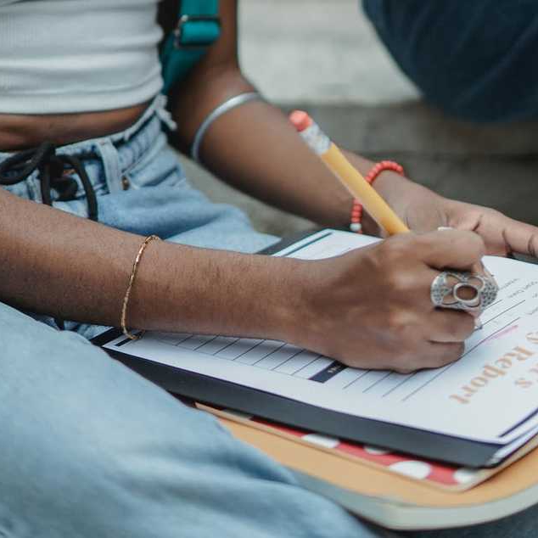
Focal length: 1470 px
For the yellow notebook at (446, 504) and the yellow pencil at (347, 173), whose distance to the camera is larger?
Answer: yellow pencil
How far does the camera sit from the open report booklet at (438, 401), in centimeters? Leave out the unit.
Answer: 80.0
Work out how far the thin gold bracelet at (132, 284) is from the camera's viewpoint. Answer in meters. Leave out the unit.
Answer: 0.869
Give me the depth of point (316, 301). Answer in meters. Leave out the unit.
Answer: 0.839
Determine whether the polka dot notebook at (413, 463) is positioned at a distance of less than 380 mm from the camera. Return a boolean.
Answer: false
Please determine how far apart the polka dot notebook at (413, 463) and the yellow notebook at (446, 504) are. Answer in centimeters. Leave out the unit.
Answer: 3.8
